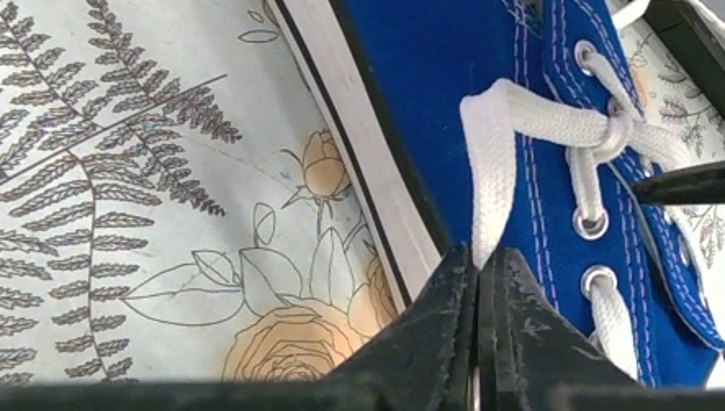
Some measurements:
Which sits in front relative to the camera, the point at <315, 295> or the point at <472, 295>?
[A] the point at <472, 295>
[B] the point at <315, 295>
A

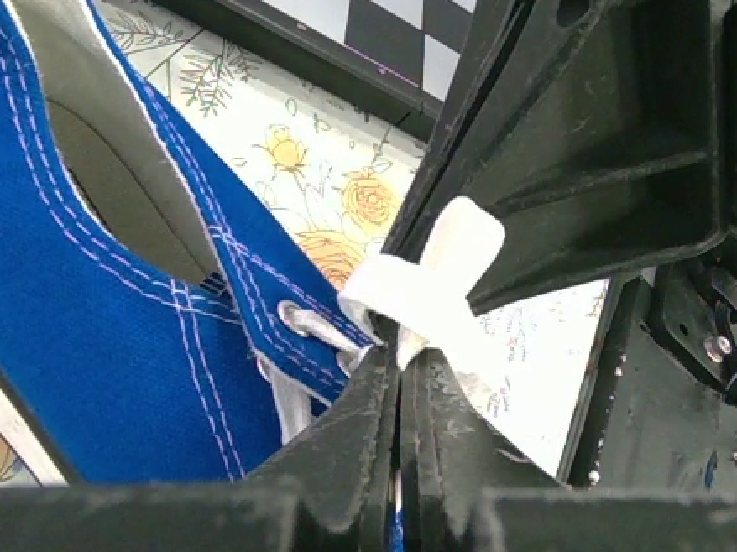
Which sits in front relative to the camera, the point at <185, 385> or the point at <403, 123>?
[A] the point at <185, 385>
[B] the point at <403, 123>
A

